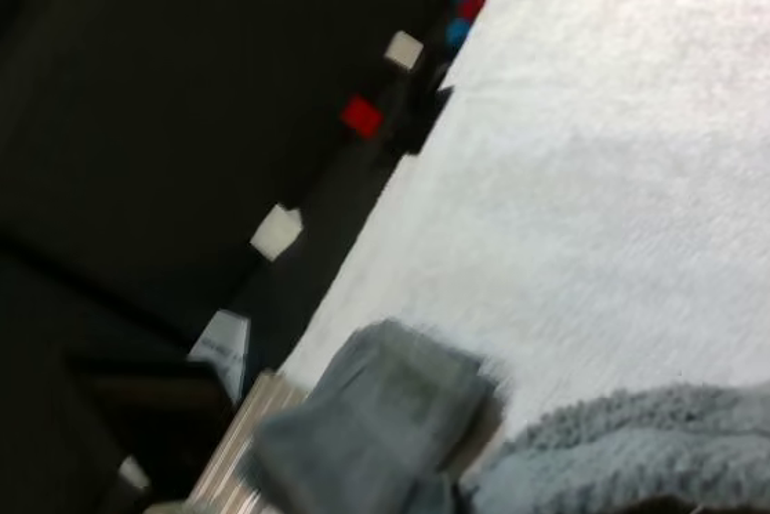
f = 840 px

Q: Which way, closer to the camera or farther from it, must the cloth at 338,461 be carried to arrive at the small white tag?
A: Farther.
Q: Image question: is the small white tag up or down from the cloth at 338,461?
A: Up.
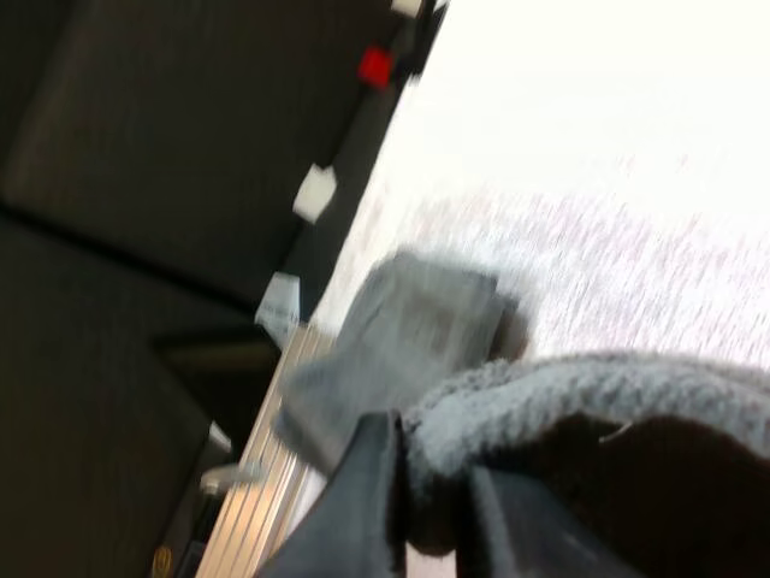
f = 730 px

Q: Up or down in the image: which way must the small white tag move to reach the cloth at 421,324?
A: Down.
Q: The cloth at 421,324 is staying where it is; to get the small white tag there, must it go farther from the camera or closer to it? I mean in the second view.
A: Closer.
